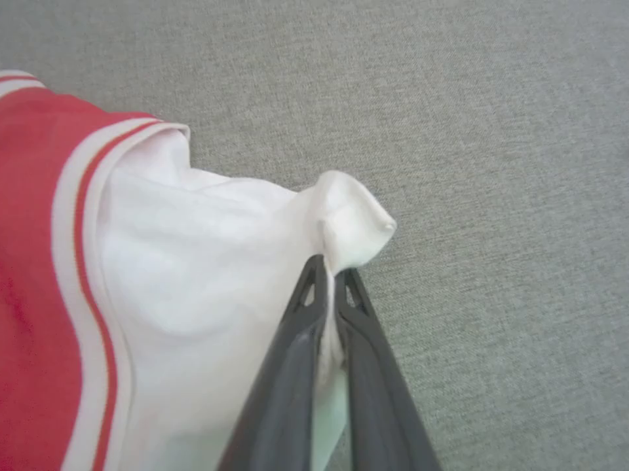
[request] Find the depth of the spot at pixel (591, 375). Give it in mm. A rough figure will do.
[reply] 119
[request] Is the separation between the spot at pixel (462, 355) and the camera under 200 mm? Return a boolean.
[reply] true
[request] I want the one farther from the camera, the spot at pixel (521, 31) or the spot at pixel (569, 275).
[reply] spot at pixel (521, 31)
[request] Depth of the spot at pixel (297, 17) from the viewer in mm? A rough figure will do.
[reply] 164
[request] dist the spot at pixel (521, 31) to the spot at pixel (157, 19) in mm? A rough figure will do.
[reply] 192
[request] What depth does the camera see the spot at pixel (420, 86) at in mm? A rough figure will do.
[reply] 152
